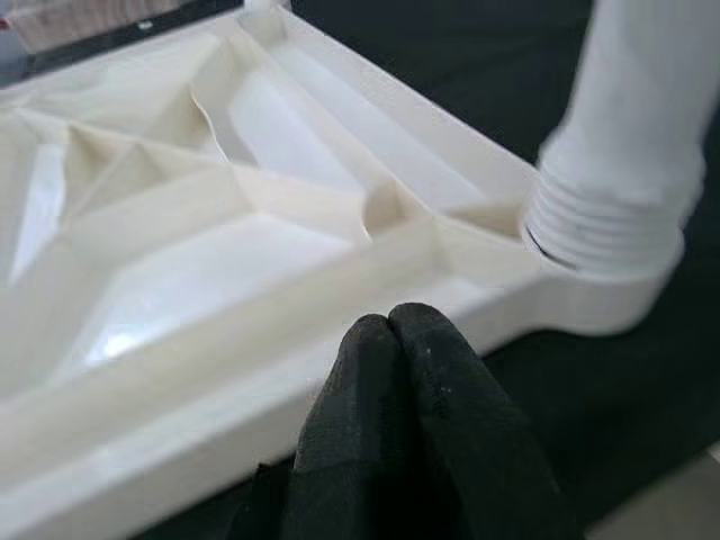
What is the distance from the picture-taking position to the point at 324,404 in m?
0.071

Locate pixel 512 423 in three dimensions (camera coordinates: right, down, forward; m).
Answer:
(0.020, 0.021, 0.063)

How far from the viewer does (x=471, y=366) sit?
7.2 centimetres

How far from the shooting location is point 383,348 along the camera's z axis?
77 millimetres

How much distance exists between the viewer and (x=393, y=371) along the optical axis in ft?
0.237

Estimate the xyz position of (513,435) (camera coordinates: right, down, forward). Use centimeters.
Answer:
(1.9, 2.2, 6.1)

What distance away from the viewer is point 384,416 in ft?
0.213

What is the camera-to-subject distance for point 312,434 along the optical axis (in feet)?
0.218

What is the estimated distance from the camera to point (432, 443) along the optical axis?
0.206 feet

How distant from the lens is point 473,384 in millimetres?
68
